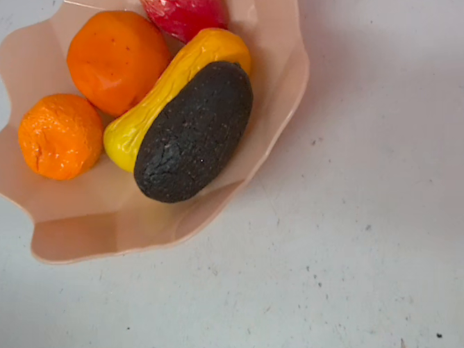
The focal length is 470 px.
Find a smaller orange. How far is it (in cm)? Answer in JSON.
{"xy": [60, 134], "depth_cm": 32.1}
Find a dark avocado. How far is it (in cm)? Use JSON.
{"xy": [194, 134], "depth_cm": 27.8}
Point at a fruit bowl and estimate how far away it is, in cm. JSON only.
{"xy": [93, 215], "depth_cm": 32.1}
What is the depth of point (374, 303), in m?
0.265
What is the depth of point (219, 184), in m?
0.293
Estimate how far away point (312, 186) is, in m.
0.306
